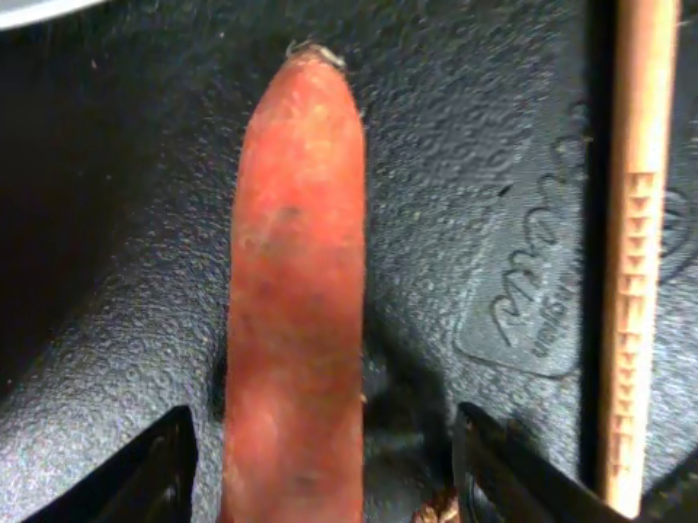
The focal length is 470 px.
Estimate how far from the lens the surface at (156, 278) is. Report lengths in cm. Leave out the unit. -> 9.5
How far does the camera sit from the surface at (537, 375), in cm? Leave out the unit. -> 10.1
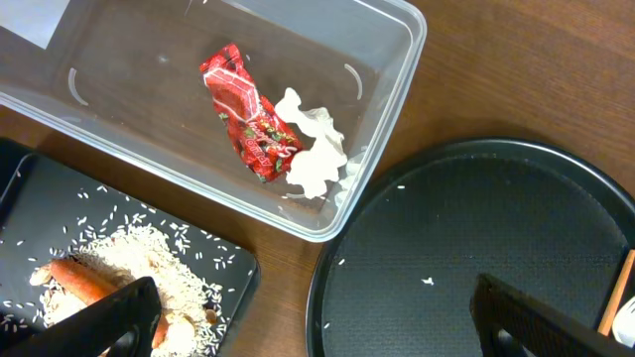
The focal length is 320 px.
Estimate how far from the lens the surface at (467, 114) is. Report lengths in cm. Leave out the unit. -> 33.2
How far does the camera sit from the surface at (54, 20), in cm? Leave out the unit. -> 29.2
